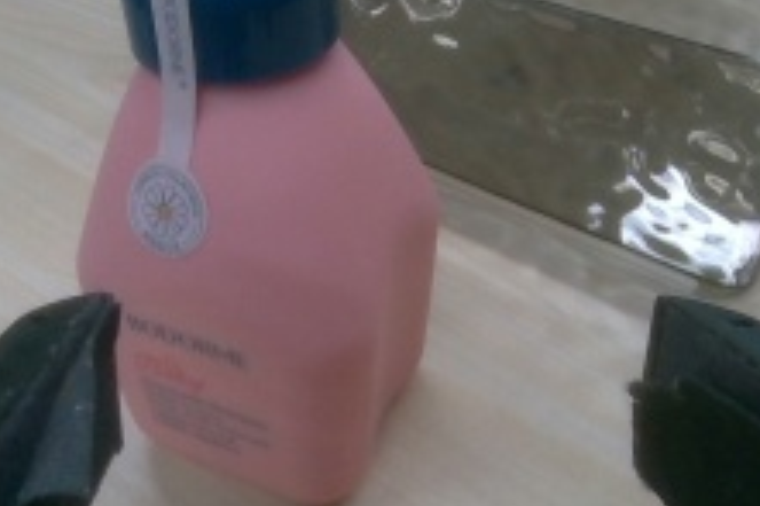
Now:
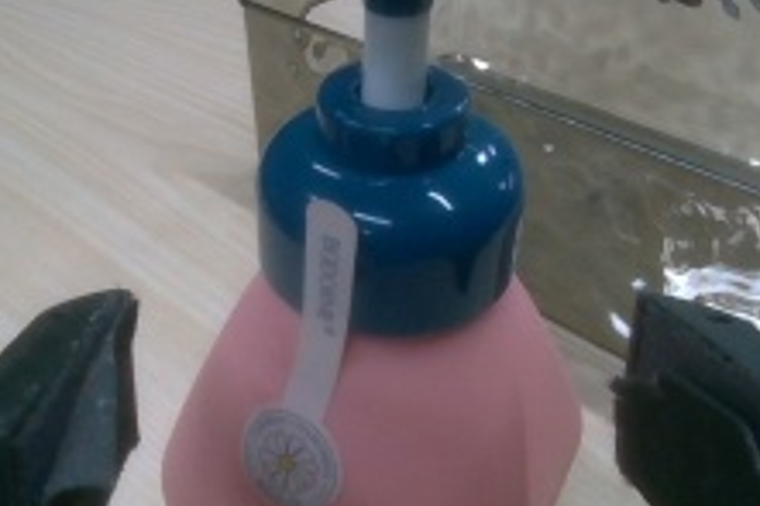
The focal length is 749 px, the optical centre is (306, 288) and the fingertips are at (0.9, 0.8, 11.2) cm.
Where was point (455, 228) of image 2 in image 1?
out of view
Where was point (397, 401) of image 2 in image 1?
[247, 142]
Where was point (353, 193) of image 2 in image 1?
out of view
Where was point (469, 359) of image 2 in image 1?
[305, 104]
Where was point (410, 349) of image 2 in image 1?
[251, 94]
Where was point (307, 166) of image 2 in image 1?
out of view
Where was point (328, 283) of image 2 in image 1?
[173, 37]
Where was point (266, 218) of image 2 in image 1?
out of view
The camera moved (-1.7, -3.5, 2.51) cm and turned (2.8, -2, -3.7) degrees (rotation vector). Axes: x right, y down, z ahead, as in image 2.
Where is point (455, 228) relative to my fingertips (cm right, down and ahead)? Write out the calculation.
Same point in image 1: out of view, so can't triangulate
Depth by eye ≈ 9.5 cm
Right of the camera = (x - centre x) × depth / focal length = (455 - 306) × 9.5 / 749 = 1.9 cm
Down from the camera = (y - centre y) × depth / focal length = (228 - 288) × 9.5 / 749 = -0.8 cm
Offset = (right, down, depth) - fingertips = (1.9, -0.8, 9.5) - (0.9, 0.8, 11.2) = (1.0, -1.6, -1.7) cm
Between the fingers? no
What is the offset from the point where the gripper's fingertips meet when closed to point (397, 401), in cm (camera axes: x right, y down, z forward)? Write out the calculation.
Same point in image 1: (247, 142)
Lens distortion: small
Corrected for the turn = (247, 142) rotated by (-2.8, 2, 3.7) degrees = (282, 177)
Disparity in y = 177 - 401 = -224 px
Pixels from centre = 177 - 288 = -111 px
Depth = (focal length × move down - pixels from centre × move ahead) / disparity = (749 × (-3.5) - (-111) × 2.51) / (-224) = (-2621.5 - (-278.61)) / (-224) = -2342.89 / (-224) = 10.5 cm
Right of the camera = (x - centre x) × depth / focal length = (397 - 306) × 10.5 / 749 = 1.3 cm
Down from the camera = (y - centre y) × depth / focal length = (401 - 288) × 10.5 / 749 = 1.6 cm
Offset = (right, down, depth) - fingertips = (1.3, 1.6, 10.5) - (0.9, 0.8, 11.2) = (0.4, 0.8, -0.7) cm
Between the fingers? yes
